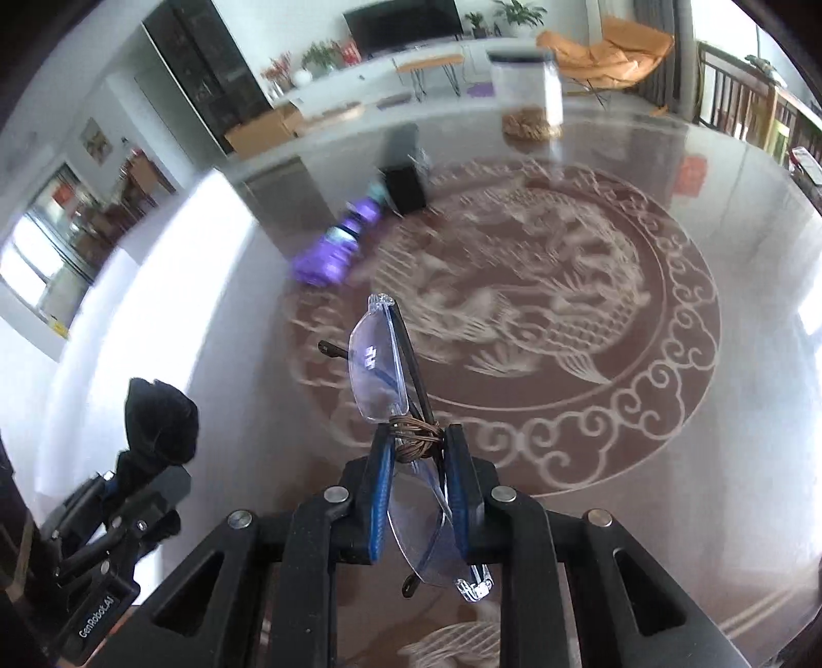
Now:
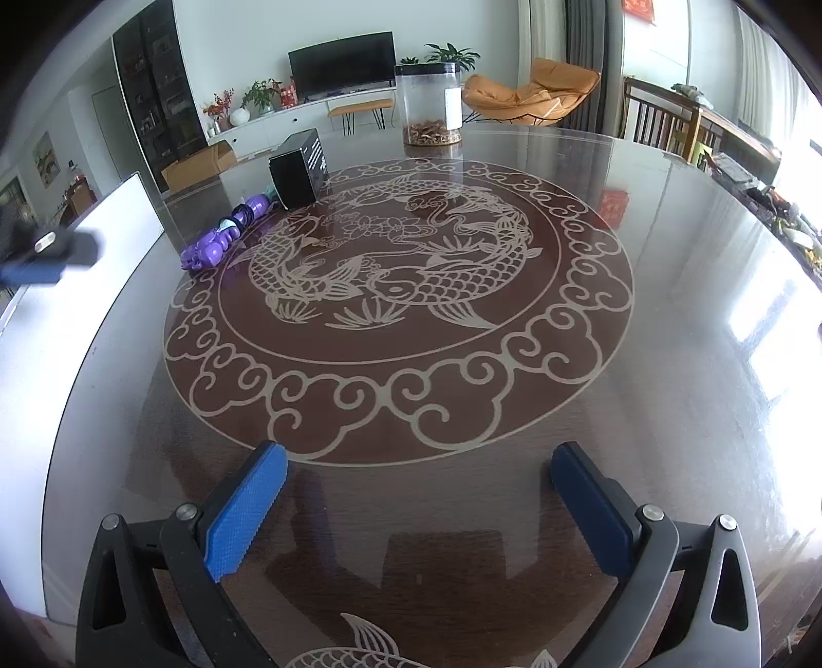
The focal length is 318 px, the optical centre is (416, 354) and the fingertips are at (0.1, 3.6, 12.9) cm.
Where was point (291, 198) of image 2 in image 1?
[404, 207]
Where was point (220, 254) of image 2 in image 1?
[340, 270]
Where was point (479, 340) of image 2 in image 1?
[595, 395]
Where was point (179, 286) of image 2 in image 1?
[295, 298]
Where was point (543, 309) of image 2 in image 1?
[647, 365]
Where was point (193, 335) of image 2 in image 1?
[325, 360]
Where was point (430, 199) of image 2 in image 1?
[545, 218]
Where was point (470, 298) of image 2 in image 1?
[590, 350]
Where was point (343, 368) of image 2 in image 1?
[486, 413]
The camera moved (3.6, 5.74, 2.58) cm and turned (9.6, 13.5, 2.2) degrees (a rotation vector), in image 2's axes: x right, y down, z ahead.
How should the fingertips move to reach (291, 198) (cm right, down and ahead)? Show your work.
Same point in image 1: (404, 207)
Lens distortion: too large to triangulate
Estimated depth ≈ 26.0 cm
Right of the camera ≈ -12.0 cm
Down from the camera ≈ -14.9 cm
Offset = (right, down, depth) − fingertips = (-12.0, -14.9, 26.0) − (0.1, 3.6, 12.9) = (-12.1, -18.5, 13.1) cm
Between the fingers? no
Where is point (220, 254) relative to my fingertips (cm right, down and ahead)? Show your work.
Same point in image 1: (340, 270)
Lens distortion: too large to triangulate
Estimated depth ≈ 21.8 cm
Right of the camera ≈ -16.4 cm
Down from the camera ≈ -8.3 cm
Offset = (right, down, depth) − fingertips = (-16.4, -8.3, 21.8) − (0.1, 3.6, 12.9) = (-16.5, -11.9, 8.9) cm
Between the fingers? no
